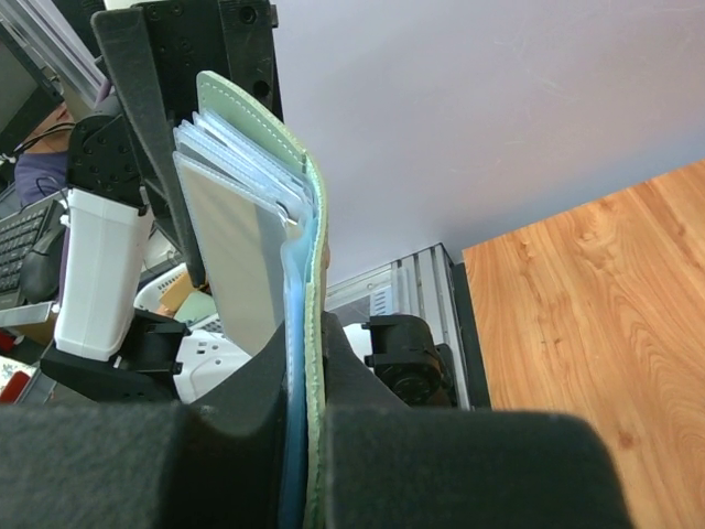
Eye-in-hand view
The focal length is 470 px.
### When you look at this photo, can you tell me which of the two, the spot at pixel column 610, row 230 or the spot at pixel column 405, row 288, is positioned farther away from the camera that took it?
the spot at pixel column 405, row 288

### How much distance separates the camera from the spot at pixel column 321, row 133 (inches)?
roughly 26.2 inches

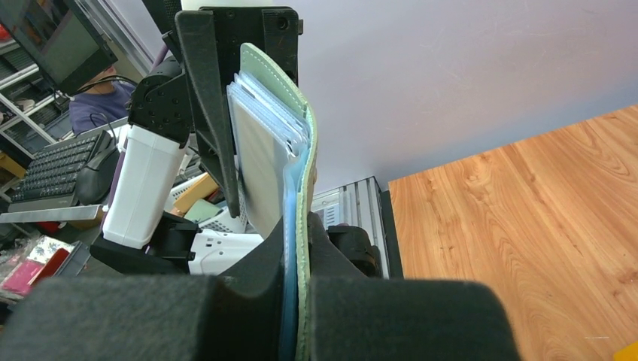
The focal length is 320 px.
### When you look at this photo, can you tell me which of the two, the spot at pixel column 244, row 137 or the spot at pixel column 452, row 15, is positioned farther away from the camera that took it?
the spot at pixel column 452, row 15

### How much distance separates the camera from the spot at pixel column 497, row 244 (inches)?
roughly 20.3 inches

